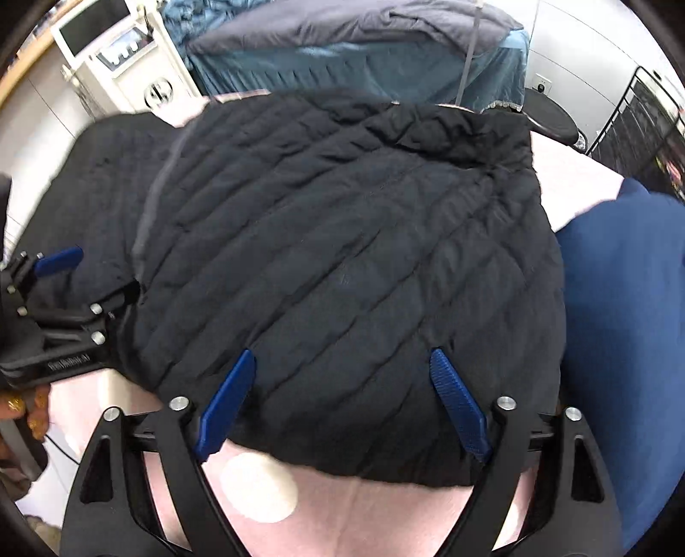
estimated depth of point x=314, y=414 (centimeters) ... 10.8
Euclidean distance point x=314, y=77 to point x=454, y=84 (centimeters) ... 51.8
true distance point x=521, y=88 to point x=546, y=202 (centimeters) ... 65.9
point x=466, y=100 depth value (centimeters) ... 58.2
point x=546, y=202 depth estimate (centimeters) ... 21.5
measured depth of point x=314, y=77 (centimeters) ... 77.5
